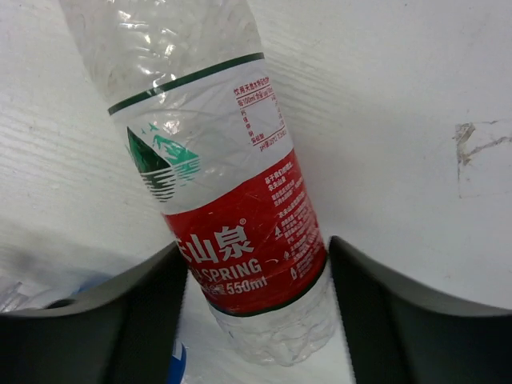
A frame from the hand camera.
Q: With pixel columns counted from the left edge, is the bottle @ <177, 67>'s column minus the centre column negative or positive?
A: negative
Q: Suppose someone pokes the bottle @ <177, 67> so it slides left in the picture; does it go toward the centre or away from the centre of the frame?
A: away from the centre
